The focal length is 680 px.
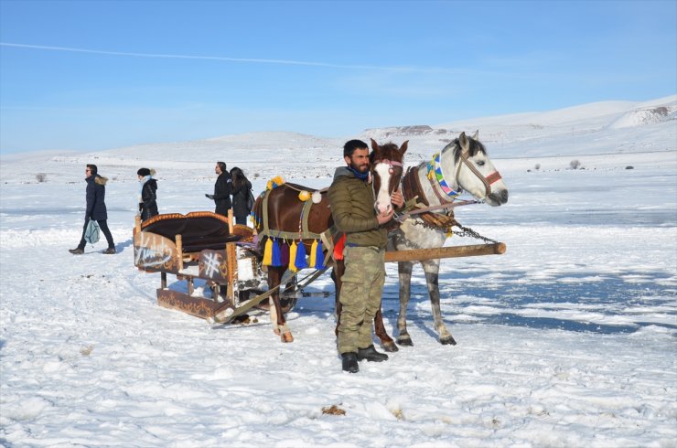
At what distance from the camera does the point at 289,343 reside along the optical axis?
688cm

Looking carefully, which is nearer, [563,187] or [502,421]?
[502,421]

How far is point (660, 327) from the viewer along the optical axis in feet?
23.7

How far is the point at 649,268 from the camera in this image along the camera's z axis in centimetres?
1080

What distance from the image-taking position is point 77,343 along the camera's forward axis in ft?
22.0

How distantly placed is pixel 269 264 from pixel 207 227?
270 cm

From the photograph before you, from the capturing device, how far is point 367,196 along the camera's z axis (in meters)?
5.62

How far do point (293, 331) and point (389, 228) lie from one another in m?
2.14

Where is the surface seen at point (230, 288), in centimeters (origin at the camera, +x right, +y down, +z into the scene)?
(-119, 71, 749)

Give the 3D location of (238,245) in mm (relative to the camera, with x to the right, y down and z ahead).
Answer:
(-1137, 244, 7742)

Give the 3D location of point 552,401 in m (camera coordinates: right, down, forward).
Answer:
(1.55, 1.29, 4.94)

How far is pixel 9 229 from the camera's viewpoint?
18.4 meters

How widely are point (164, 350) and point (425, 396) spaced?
106 inches

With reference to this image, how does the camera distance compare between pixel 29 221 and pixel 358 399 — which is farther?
pixel 29 221

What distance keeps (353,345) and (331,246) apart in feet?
3.69

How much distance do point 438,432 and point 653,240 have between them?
11123 millimetres

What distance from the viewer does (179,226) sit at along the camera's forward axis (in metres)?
9.33

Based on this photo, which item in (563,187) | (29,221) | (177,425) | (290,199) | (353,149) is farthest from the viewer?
(563,187)

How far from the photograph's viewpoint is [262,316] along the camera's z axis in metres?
8.29

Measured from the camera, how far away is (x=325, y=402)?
495 cm

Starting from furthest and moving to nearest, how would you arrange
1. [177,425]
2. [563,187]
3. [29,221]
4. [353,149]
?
[563,187] > [29,221] > [353,149] > [177,425]

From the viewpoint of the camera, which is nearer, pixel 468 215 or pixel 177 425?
pixel 177 425

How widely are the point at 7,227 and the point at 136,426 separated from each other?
16880 millimetres
